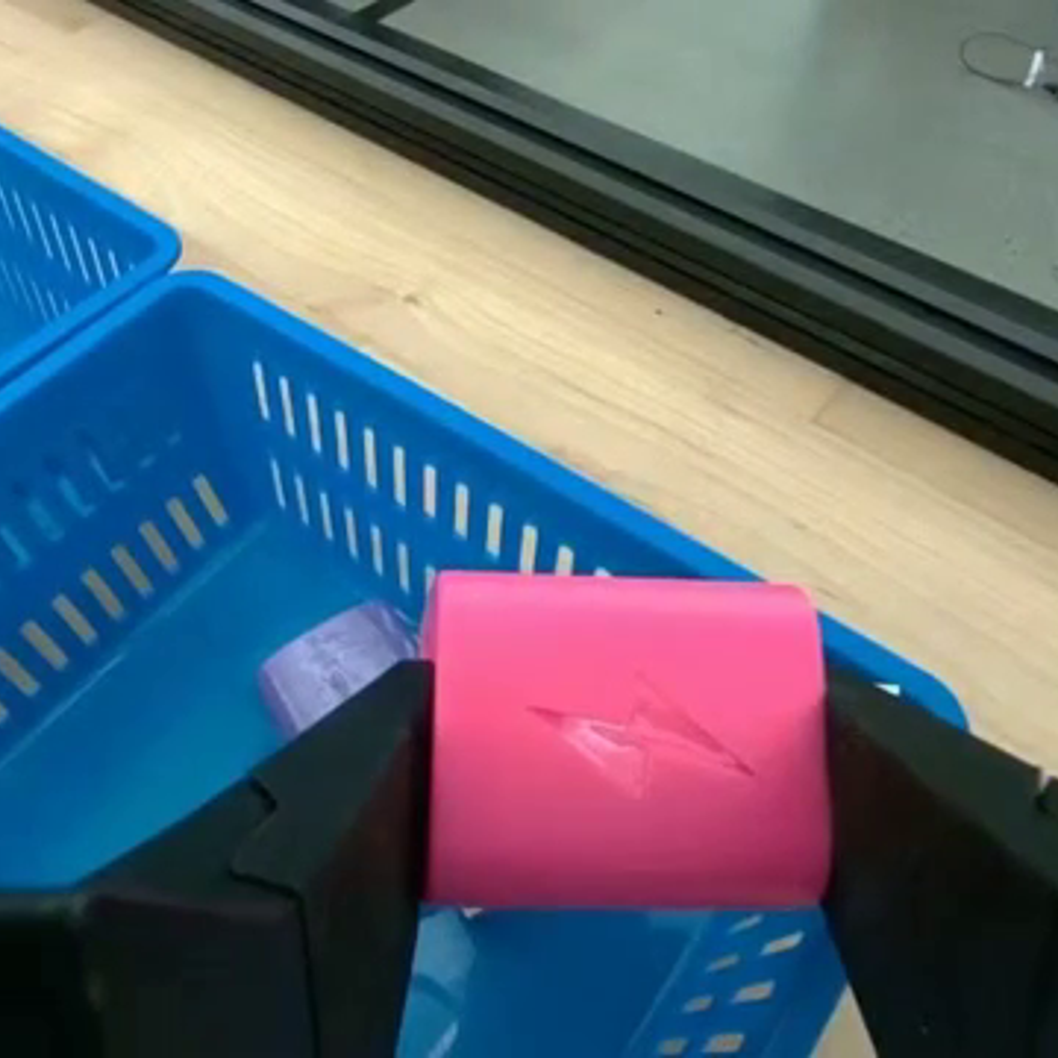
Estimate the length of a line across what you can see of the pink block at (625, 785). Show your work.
True size ≈ 3.3 cm
Edge pixels: (625, 580), (625, 903)
Size in pixels = 903 - 580 = 323 px
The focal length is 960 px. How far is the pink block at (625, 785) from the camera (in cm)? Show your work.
Depth = focal length × true size / size in pixels = 960 × 3.3 / 323 = 9.8 cm
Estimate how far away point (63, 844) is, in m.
0.167
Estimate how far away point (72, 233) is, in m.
0.201
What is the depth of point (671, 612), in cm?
9.9
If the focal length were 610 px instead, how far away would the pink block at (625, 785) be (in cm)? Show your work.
Depth = focal length × true size / size in pixels = 610 × 3.3 / 323 = 6.2 cm
